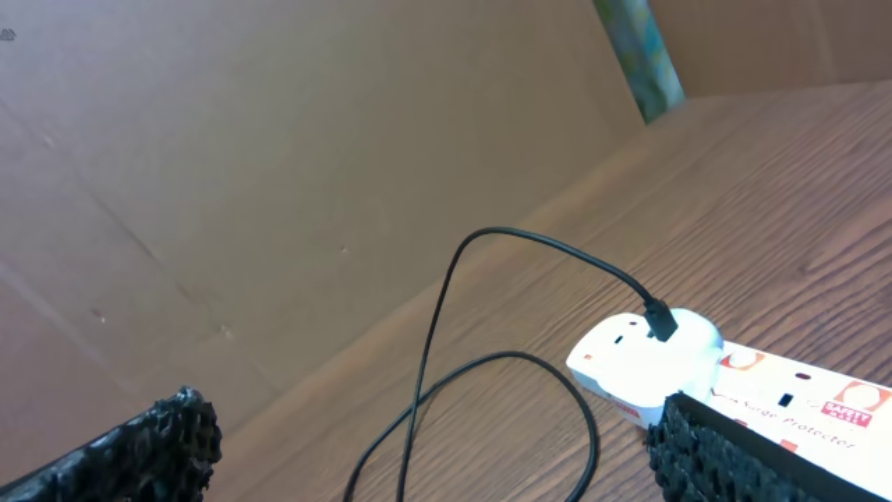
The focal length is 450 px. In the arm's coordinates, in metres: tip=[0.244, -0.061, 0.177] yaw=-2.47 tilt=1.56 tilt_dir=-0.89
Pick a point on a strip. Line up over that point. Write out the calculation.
Strip: pixel (823, 413)
Going straight down, the gripper lands: below the picture
Gap right in the picture ≈ 0.103 m
Gap up in the picture ≈ 0.088 m
Picture right, in the arm's axes = (cos(yaw), sin(yaw)) = (cos(-2.47), sin(-2.47)) = (-0.783, -0.622)
Picture up, in the arm's axes = (-sin(yaw), cos(yaw)) = (0.622, -0.783)
Move = gap right * picture right + gap up * picture up = 0.103 * (-0.783, -0.622) + 0.088 * (0.622, -0.783) = (-0.026, -0.133) m
Goal = tip + move = (0.244, -0.061) + (-0.026, -0.133) = (0.218, -0.194) m
Distance to move = sqrt((-0.026)^2 + (-0.133)^2) = 0.136 m
Already lined up (within 0.02 m)? 0.136 >= 0.02, so no
